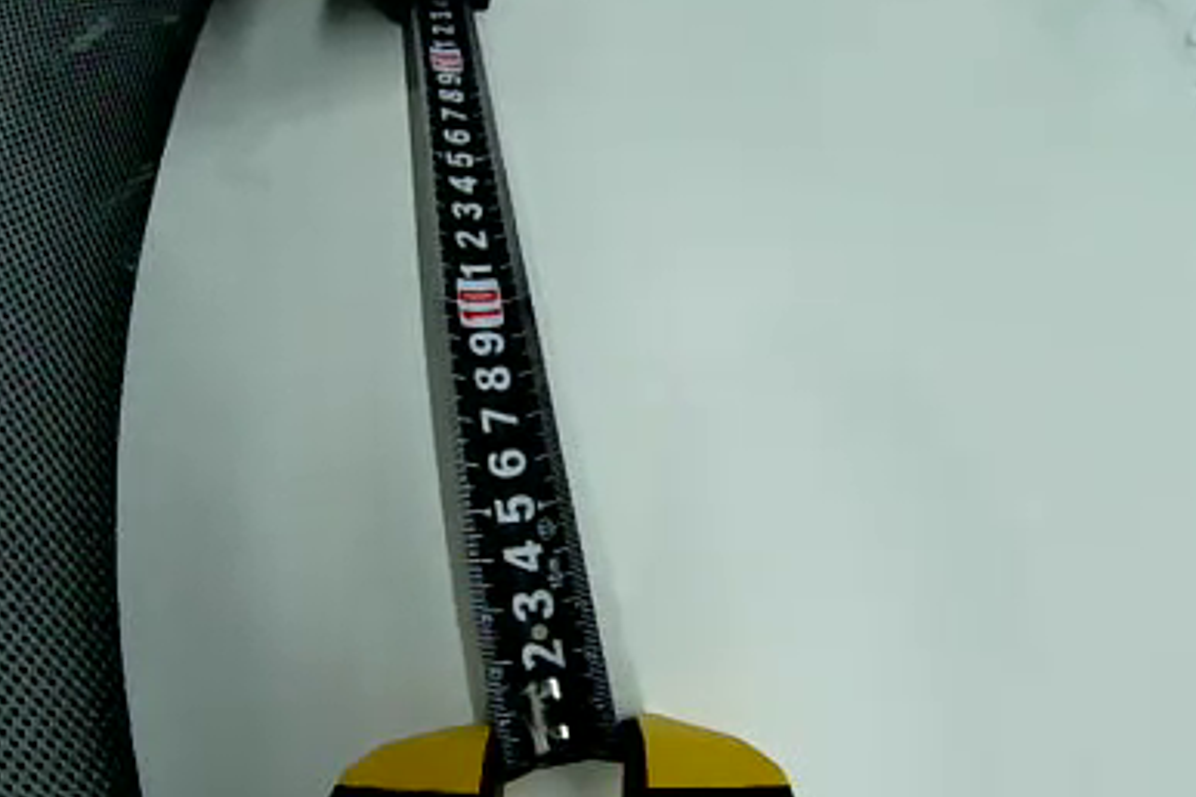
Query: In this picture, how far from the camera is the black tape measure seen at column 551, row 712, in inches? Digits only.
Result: 4.2
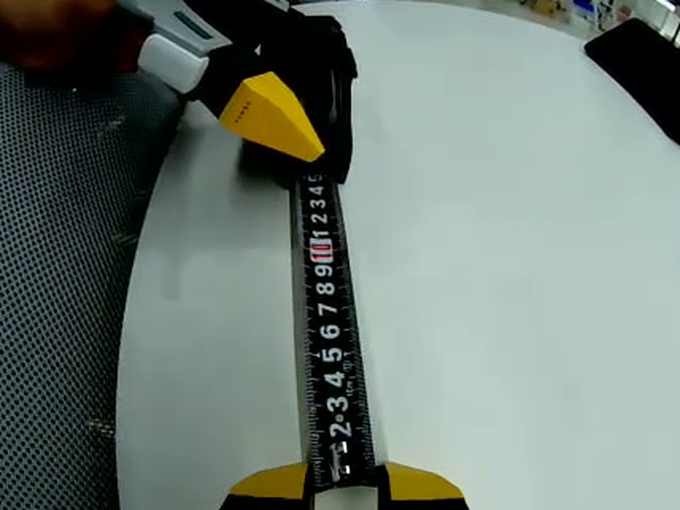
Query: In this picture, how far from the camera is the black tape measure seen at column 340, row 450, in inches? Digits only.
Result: 4.3
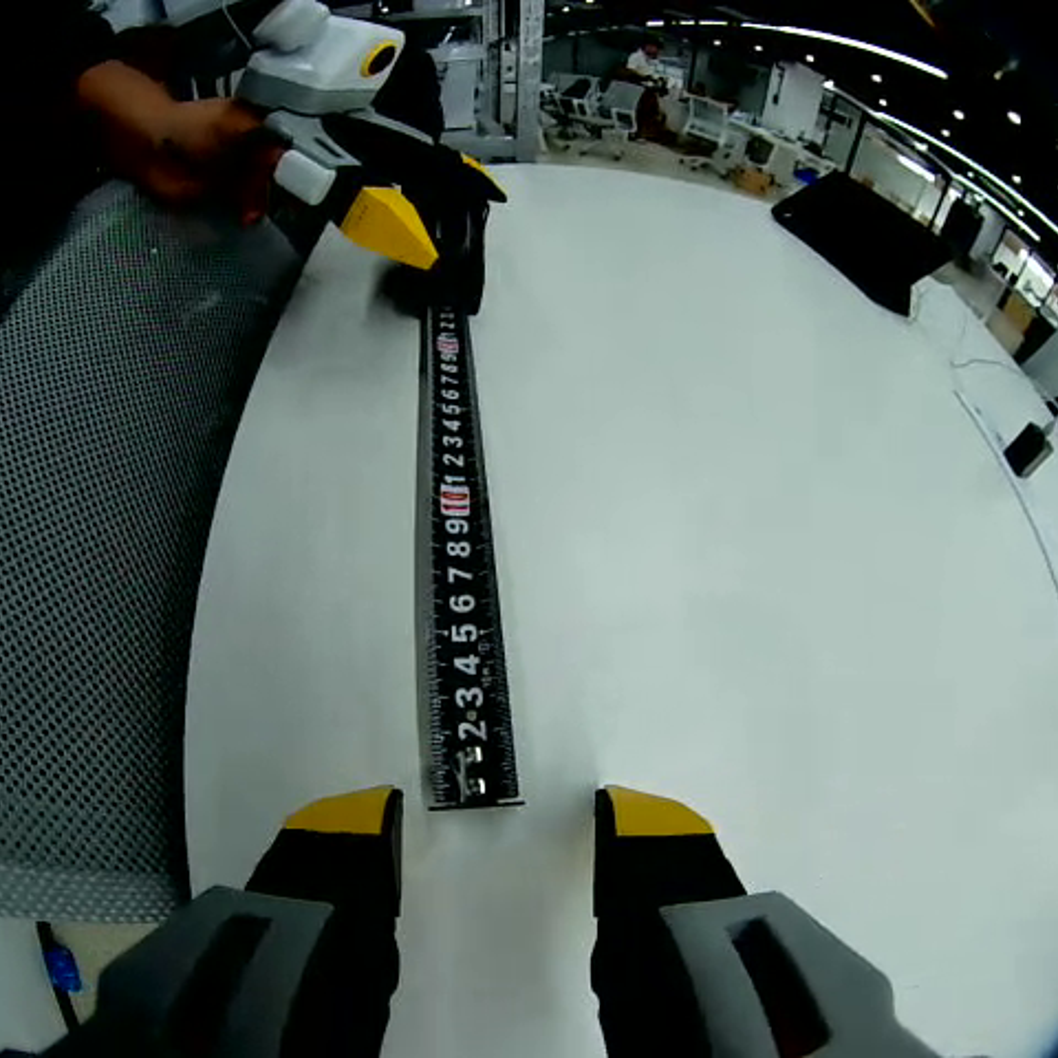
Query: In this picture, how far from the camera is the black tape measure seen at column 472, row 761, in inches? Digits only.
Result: 4.7
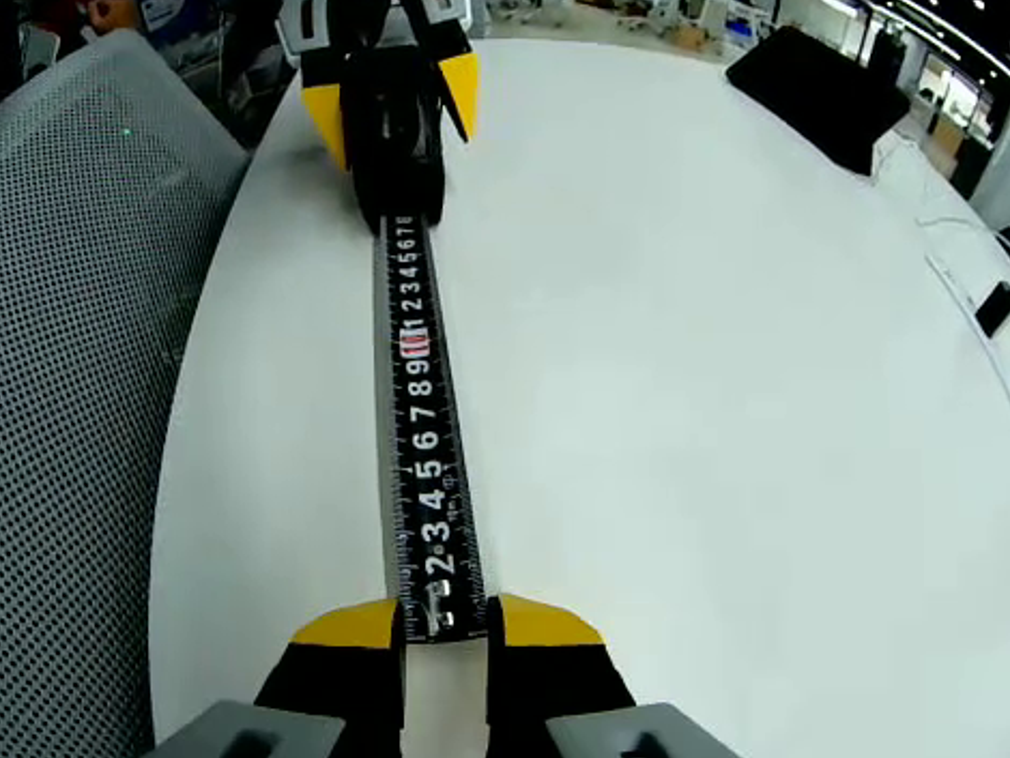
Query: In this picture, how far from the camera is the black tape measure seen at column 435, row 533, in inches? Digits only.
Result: 5.0
